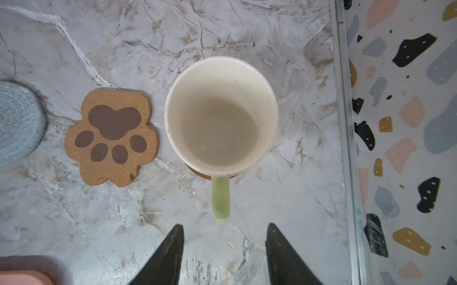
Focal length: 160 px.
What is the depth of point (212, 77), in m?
0.134
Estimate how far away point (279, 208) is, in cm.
22.1
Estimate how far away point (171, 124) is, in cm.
11.6
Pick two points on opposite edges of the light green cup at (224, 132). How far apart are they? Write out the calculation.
True span ≈ 7.8 cm
Edges: (181, 158), (276, 102)
Span in the image = √((276 - 181)² + (158 - 102)²) = 110 px
